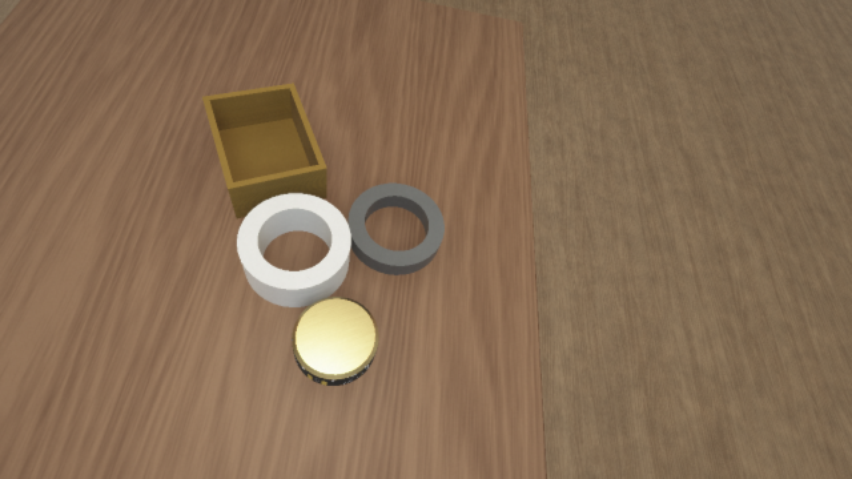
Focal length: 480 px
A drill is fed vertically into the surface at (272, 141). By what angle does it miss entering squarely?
0 deg
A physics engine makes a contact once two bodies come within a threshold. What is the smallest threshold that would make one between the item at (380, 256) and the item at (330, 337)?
5.6cm
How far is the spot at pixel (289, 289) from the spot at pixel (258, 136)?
23.9cm
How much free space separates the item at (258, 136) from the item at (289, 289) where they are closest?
1.4cm
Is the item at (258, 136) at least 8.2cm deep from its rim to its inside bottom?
no
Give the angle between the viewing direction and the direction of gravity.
31 deg
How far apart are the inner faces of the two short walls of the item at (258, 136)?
12.2cm
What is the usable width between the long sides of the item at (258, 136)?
9.3cm
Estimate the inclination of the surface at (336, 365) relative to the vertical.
90 deg
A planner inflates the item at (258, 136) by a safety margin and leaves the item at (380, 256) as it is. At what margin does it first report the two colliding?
3.8cm
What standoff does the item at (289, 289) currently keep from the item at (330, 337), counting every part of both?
1.0cm
